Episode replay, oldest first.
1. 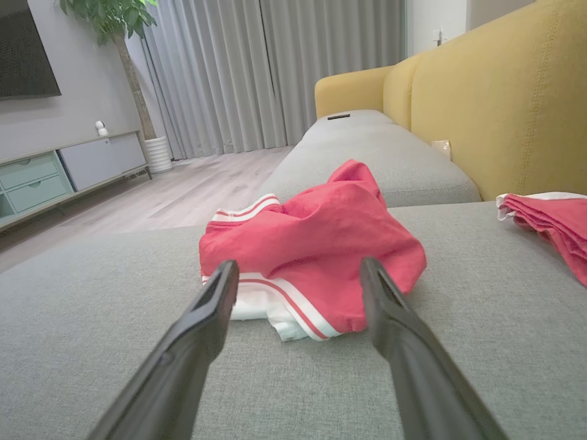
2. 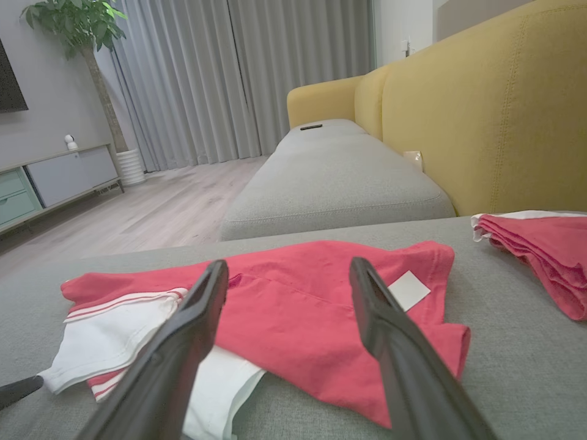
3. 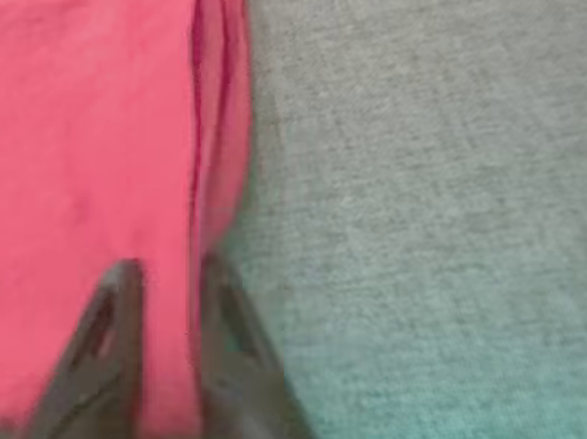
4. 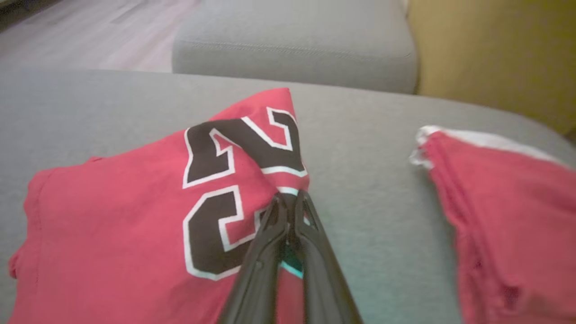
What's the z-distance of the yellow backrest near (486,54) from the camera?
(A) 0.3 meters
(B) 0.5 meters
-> (A) 0.3 meters
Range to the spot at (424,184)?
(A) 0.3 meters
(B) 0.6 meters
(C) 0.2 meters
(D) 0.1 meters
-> (C) 0.2 meters
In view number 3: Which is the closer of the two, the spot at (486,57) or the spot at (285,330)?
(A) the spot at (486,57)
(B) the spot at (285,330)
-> (B) the spot at (285,330)
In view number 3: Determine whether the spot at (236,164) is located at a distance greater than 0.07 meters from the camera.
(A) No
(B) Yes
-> (B) Yes
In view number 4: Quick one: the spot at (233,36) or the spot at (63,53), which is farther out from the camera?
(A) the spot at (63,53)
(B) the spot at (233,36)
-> (A) the spot at (63,53)
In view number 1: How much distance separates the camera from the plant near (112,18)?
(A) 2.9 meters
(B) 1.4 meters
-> (A) 2.9 meters
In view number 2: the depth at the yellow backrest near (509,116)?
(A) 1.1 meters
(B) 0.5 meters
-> (B) 0.5 meters
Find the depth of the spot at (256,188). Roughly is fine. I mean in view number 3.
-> 0.1 meters
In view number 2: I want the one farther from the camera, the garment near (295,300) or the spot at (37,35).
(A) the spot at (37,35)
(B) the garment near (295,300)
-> (A) the spot at (37,35)
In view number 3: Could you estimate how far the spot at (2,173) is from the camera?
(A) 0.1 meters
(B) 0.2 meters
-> (A) 0.1 meters
